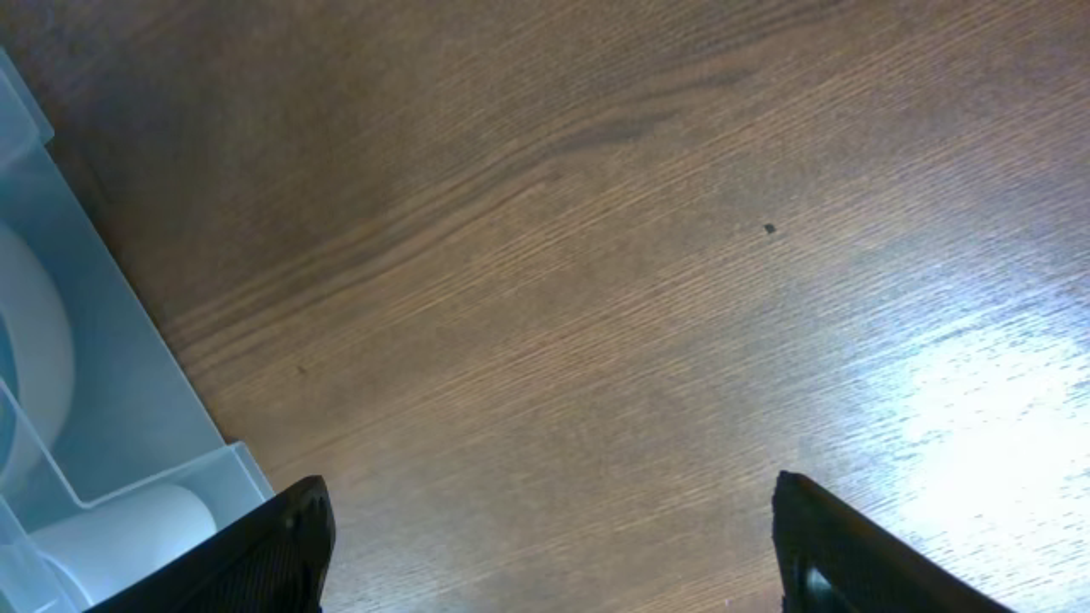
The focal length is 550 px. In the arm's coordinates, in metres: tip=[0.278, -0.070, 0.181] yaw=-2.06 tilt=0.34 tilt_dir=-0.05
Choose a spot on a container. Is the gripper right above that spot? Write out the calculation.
Container: at (123, 474)
Where the gripper would land: (598, 327)
Gap right in the picture ≈ -0.292 m
Gap up in the picture ≈ -0.101 m
Picture right, in the arm's axes = (cos(yaw), sin(yaw)) = (cos(-2.06), sin(-2.06)) = (-0.470, -0.883)
Picture up, in the arm's axes = (-sin(yaw), cos(yaw)) = (0.883, -0.470)
Move = gap right × picture right + gap up × picture up = -0.292 × (-0.470, -0.883) + (-0.101) × (0.883, -0.470) = (0.048, 0.305) m
Target = tip + move = (0.278, -0.070) + (0.048, 0.305) = (0.326, 0.235) m
Length of the move = √(0.048² + 0.305²) = 0.309 m
Lined up (within 0.02 m)? 0.309 ≥ 0.02, so no
